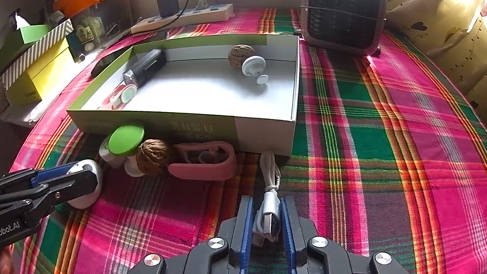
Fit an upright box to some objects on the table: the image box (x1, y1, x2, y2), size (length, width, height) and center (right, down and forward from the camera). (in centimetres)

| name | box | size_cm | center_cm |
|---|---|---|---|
| pink plastic strap | [168, 141, 238, 181] | [4.7, 2.3, 1.7] | [-2.6, 1.9, 14.1] |

